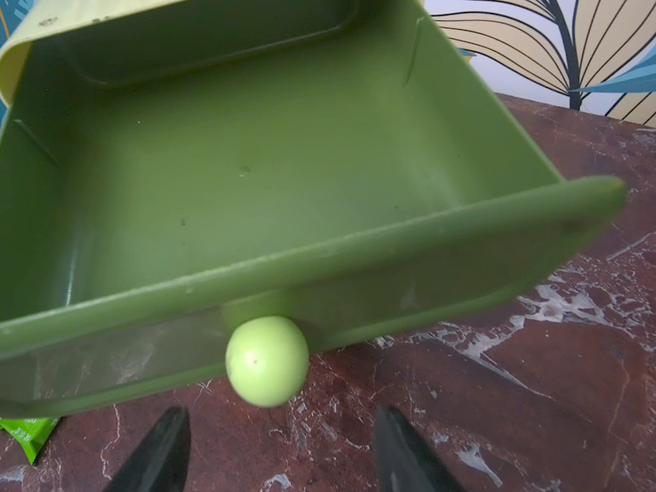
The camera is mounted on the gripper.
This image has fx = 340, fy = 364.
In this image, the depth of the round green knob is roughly 3 inches.
